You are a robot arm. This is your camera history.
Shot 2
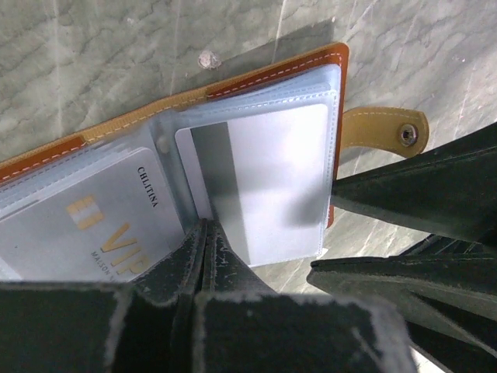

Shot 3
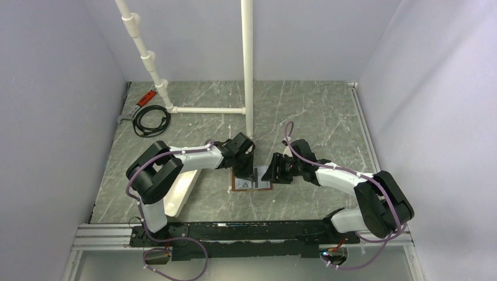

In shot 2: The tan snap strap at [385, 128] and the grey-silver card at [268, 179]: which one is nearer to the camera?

The grey-silver card

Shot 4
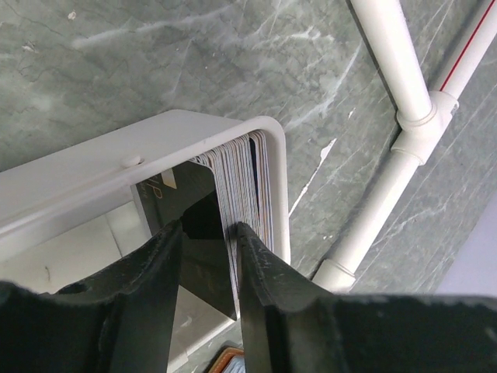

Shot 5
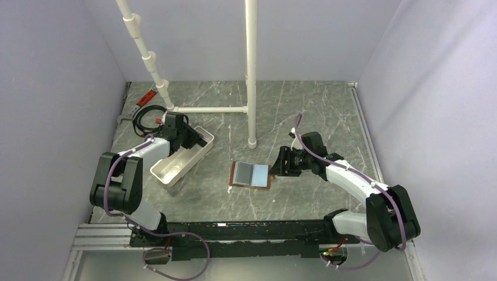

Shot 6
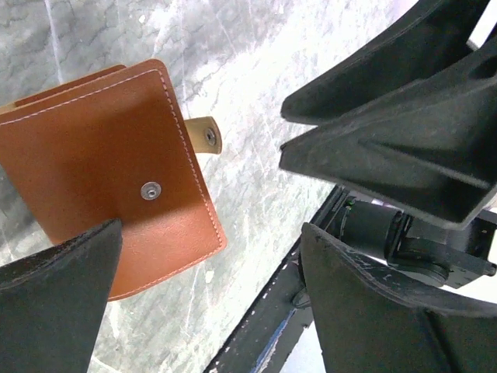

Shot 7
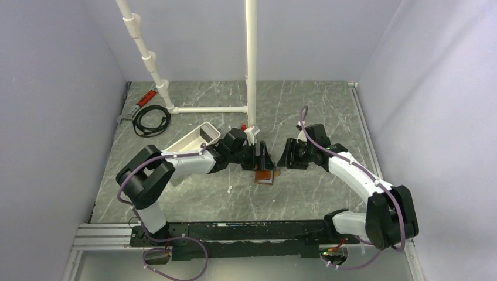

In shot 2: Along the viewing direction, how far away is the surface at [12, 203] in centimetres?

8.8 centimeters

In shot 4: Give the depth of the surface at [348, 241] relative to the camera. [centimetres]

32.0 centimeters

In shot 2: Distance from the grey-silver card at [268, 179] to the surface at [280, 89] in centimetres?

3.5 centimeters

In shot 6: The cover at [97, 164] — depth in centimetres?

13.7 centimeters

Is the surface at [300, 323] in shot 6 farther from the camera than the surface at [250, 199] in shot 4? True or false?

True

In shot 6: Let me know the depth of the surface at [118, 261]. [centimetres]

14.2 centimeters

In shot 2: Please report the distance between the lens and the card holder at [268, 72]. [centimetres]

12.2 centimeters

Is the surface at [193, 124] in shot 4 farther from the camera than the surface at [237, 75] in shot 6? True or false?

False

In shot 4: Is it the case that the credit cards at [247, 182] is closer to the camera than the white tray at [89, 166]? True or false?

False

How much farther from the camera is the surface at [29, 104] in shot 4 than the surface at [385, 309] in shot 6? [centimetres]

5.4 centimeters

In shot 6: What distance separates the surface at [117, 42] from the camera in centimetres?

16.7 centimeters

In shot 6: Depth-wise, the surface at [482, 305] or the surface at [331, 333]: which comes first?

The surface at [482, 305]

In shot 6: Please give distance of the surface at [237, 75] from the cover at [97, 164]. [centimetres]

13.8 centimeters

